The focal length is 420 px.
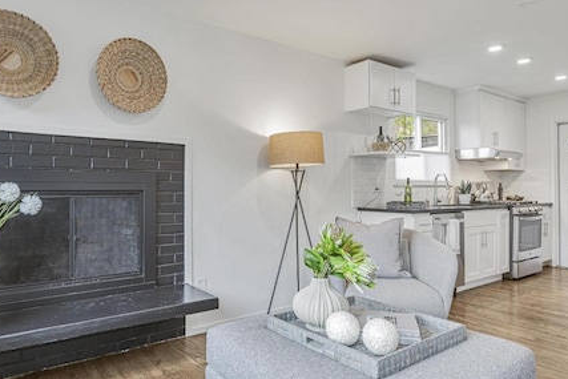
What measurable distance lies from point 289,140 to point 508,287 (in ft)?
10.7

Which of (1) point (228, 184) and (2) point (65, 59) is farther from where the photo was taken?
(1) point (228, 184)

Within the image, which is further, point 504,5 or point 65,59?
point 504,5

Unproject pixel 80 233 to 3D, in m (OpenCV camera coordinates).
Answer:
(-1.37, 0.30, 2.75)

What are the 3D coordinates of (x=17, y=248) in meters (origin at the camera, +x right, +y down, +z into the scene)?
(-1.65, 0.36, 2.50)

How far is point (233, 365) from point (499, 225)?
445 cm

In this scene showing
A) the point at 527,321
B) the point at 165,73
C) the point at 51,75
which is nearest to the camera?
the point at 51,75

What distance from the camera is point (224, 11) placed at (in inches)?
125

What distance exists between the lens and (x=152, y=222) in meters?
3.02

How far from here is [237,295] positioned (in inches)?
138

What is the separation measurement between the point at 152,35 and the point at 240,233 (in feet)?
5.52

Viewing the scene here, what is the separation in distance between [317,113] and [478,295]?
2558 millimetres

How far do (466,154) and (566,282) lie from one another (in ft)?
6.19

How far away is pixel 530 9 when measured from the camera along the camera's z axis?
3328 millimetres

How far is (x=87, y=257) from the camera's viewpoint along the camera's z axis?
2.77 meters

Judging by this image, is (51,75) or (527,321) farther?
(527,321)

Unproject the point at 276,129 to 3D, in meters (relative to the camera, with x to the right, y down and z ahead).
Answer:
(-0.08, -0.54, 3.82)

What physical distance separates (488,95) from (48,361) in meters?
5.74

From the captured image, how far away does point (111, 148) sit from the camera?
2.84 m

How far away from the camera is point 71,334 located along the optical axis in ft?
7.32

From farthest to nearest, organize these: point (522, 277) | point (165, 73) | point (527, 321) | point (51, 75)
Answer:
point (522, 277) > point (527, 321) > point (165, 73) > point (51, 75)

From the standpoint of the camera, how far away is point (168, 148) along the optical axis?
10.3ft

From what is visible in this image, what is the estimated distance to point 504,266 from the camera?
5.26m
